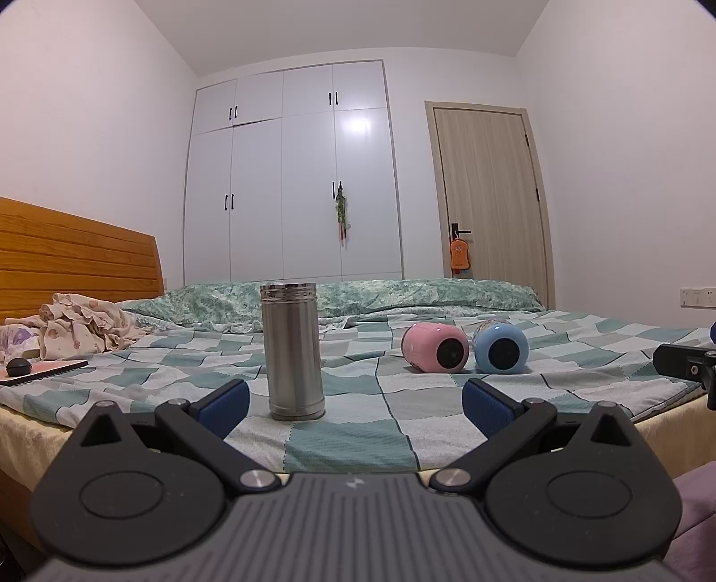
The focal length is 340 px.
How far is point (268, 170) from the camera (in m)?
2.45
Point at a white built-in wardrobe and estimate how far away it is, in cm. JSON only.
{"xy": [291, 179], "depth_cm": 244.5}
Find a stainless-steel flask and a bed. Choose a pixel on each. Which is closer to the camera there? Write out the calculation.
Stainless-steel flask: pixel (293, 352), depth ~ 33.9 cm
Bed: pixel (358, 403), depth ~ 38.0 cm
Comparison: 33.9 < 38.0
Closer to the camera: stainless-steel flask
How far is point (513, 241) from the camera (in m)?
2.39
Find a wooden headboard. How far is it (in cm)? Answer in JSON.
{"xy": [76, 264], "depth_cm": 119.6}
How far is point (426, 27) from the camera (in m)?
2.12
